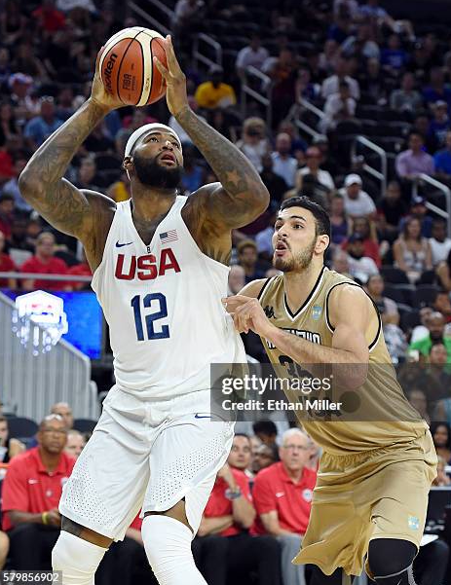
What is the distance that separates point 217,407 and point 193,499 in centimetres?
48

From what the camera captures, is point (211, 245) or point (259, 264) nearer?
point (211, 245)

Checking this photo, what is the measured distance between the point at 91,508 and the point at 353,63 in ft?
50.4

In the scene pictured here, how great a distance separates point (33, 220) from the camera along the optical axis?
12351mm

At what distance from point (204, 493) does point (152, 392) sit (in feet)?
1.61

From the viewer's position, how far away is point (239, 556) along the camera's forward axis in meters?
8.30

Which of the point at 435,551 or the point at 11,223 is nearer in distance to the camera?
the point at 435,551

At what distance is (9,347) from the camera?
1052 centimetres

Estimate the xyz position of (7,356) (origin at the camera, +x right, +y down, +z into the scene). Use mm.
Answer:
(-2015, 594, 10554)

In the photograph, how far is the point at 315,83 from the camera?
19065 mm

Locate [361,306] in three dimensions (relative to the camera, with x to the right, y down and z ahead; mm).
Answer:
(634, 63, 5317)

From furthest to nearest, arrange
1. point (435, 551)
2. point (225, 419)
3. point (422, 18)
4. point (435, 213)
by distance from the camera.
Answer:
point (422, 18), point (435, 213), point (435, 551), point (225, 419)

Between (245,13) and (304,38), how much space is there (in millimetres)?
1135

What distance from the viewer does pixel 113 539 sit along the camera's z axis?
4.89 m

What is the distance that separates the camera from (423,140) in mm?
17705

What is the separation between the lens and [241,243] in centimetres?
1221

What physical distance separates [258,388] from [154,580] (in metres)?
1.88

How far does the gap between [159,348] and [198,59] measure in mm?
14494

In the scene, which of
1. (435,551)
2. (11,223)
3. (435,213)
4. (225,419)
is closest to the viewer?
(225,419)

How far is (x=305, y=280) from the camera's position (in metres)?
5.53

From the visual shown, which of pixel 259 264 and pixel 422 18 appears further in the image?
pixel 422 18

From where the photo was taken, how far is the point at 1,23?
16.8 meters

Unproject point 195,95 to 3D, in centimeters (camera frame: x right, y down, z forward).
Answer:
(-45, -290, 1686)
